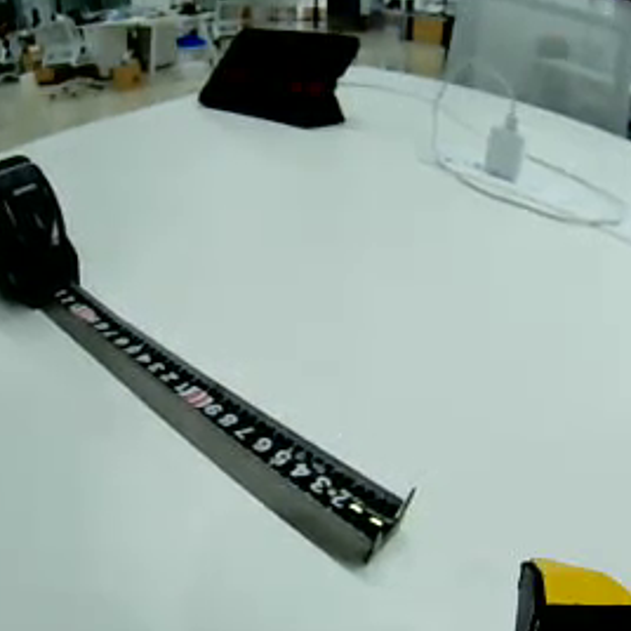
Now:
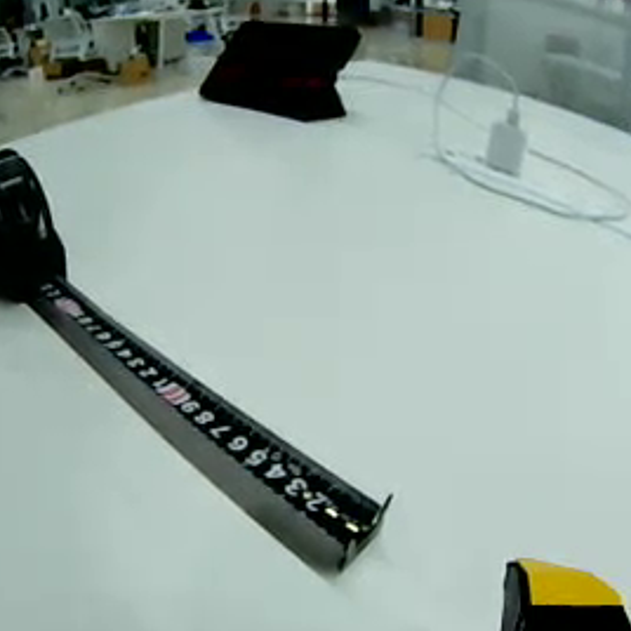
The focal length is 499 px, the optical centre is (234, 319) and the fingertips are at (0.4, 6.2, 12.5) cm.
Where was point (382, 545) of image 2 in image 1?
[405, 538]
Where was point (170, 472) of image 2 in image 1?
[191, 472]
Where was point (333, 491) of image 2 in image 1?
[357, 488]
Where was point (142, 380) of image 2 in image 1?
[163, 384]
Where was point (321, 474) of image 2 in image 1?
[345, 472]
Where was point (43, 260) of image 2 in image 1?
[56, 266]
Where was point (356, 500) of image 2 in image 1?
[380, 495]
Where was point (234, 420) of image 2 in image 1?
[257, 422]
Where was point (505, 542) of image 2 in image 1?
[518, 542]
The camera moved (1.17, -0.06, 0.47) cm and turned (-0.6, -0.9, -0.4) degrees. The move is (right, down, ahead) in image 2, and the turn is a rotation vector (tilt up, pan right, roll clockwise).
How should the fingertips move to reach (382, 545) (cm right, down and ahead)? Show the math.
Match in image 1: (405, 538)
Lens distortion: too large to triangulate
Depth by eye ≈ 15.5 cm
Right of the camera ≈ 5.1 cm
Down from the camera ≈ 7.8 cm
Offset = (right, down, depth) − fingertips = (5.1, 7.8, 15.5) − (0.4, 6.2, 12.5) = (4.7, 1.6, 3.0) cm
Between the fingers? no
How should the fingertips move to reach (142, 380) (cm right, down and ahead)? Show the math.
Match in image 1: (163, 384)
Lens distortion: small
With the camera's turn undone = (163, 384) rotated by (0.6, 0.9, 0.4) degrees = (171, 378)
Shift in x = 171 − 142 = 29 px
Pixels from centre = 171 − 234 = -63 px
Depth = (focal length × move right − pixels from centre × move ahead) ÷ shift = (499 × 1.17 − (-63) × 0.47) ÷ 29 = (583.83 − (-29.61)) ÷ 29 = 613.44 ÷ 29 = 21.2 cm
Right of the camera = (x − centre x) × depth ÷ focal length = (142 − 234) × 21.2 ÷ 499 = -3.9 cm
Down from the camera = (y − centre y) × depth ÷ focal length = (380 − 319) × 21.2 ÷ 499 = 2.6 cm
Offset = (right, down, depth) − fingertips = (-3.9, 2.6, 21.2) − (0.4, 6.2, 12.5) = (-4.3, -3.6, 8.7) cm
Between the fingers? no
